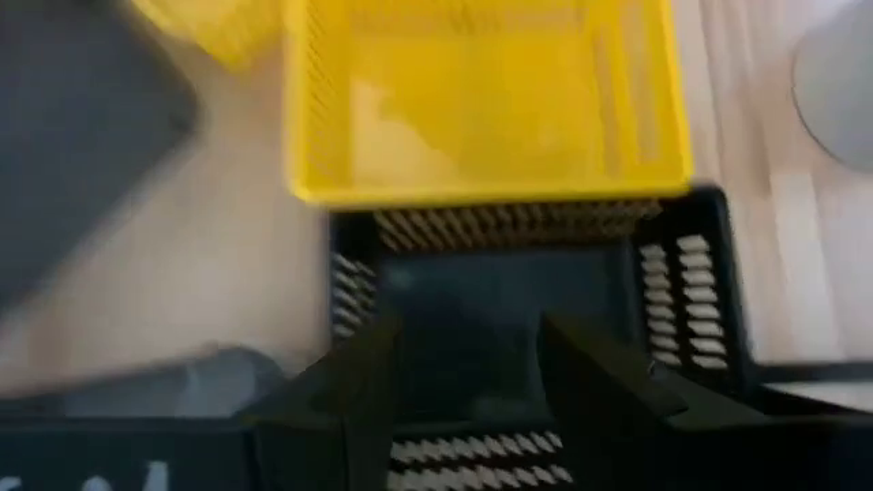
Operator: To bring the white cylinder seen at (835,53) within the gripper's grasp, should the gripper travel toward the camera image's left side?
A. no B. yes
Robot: A.
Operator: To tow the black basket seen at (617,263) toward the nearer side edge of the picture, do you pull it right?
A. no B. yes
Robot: B.
